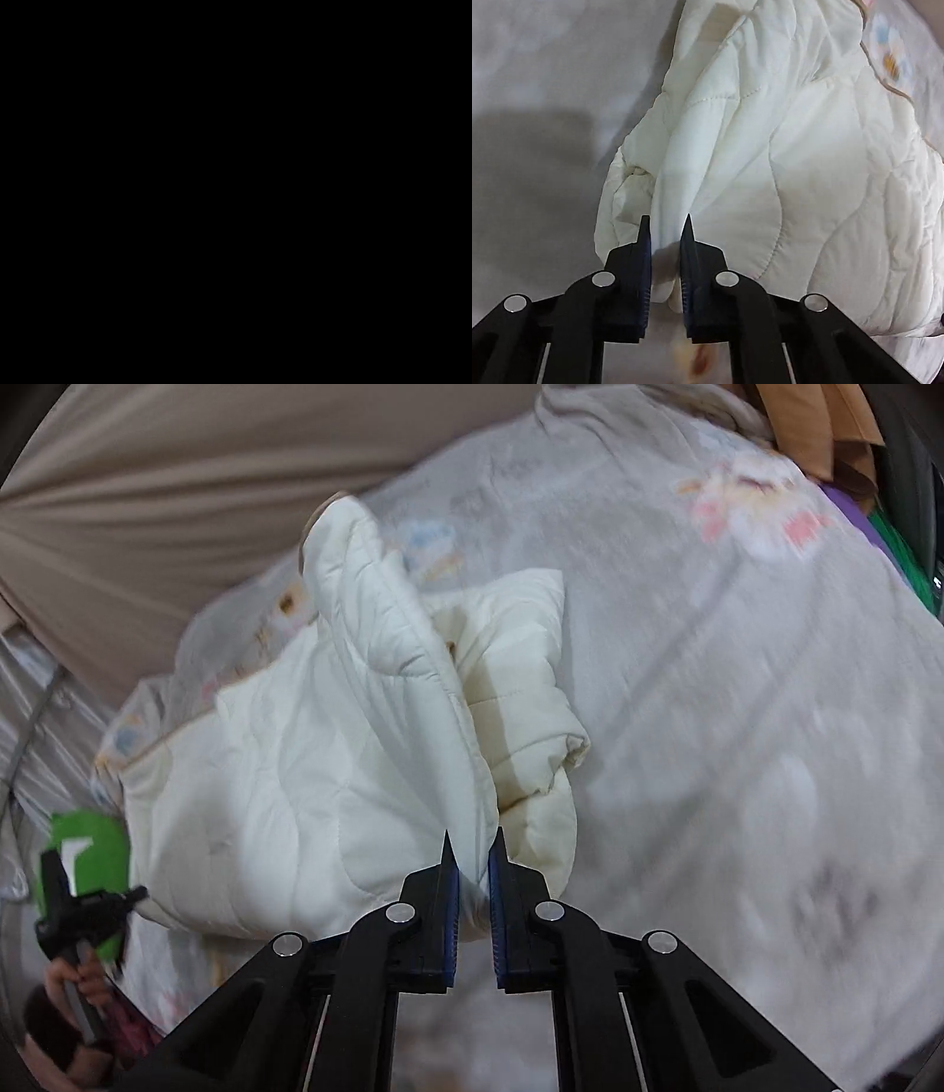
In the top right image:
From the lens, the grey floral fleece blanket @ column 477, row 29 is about 14.3 centimeters away.
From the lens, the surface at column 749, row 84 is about 14.7 centimeters away.
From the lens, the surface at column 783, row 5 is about 14.8 centimeters away.
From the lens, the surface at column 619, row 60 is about 20.1 centimeters away.
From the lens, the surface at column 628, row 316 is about 6.8 centimeters away.
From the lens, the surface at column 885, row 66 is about 41.9 centimeters away.
